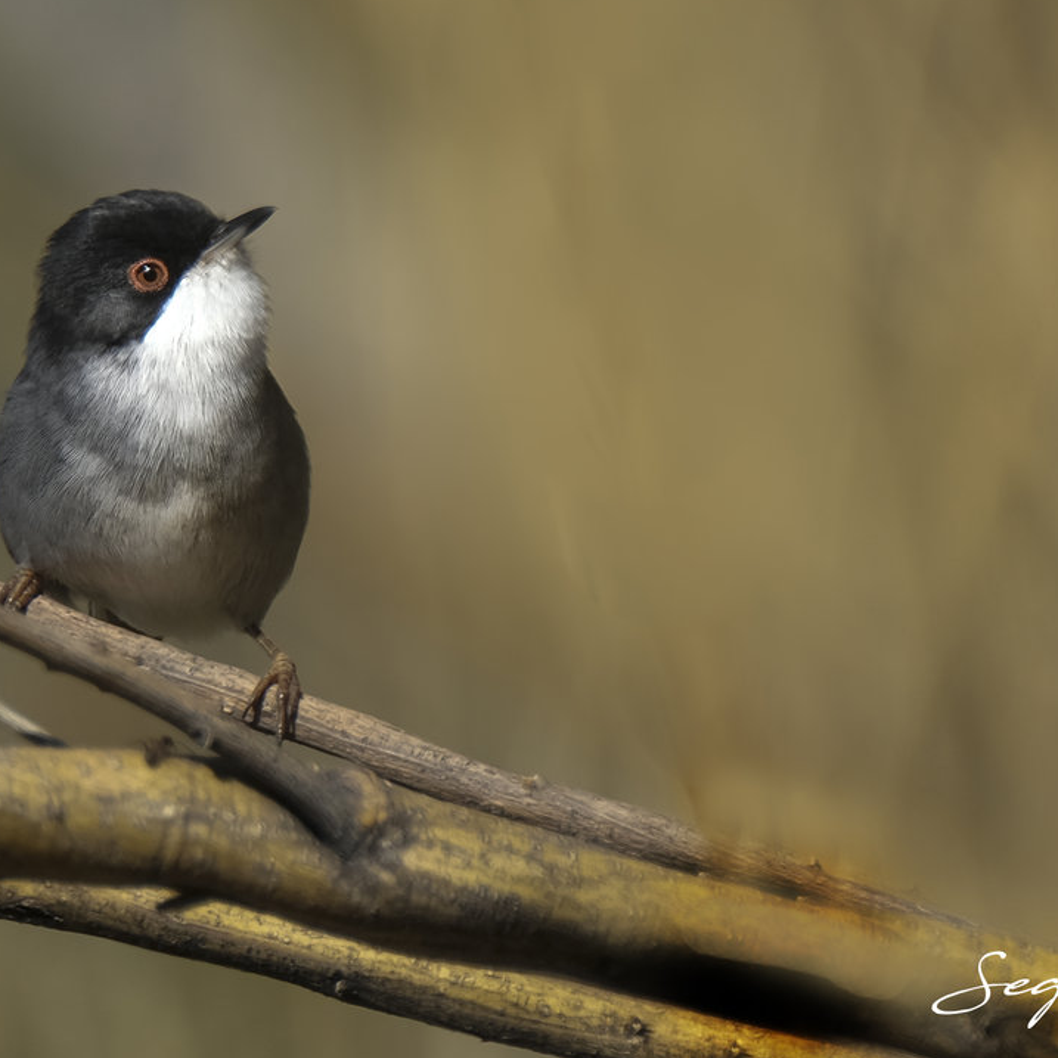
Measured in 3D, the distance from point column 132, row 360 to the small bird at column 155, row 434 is 10 millimetres.
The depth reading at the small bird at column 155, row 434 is 270 millimetres.
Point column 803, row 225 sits 263 millimetres from the camera.
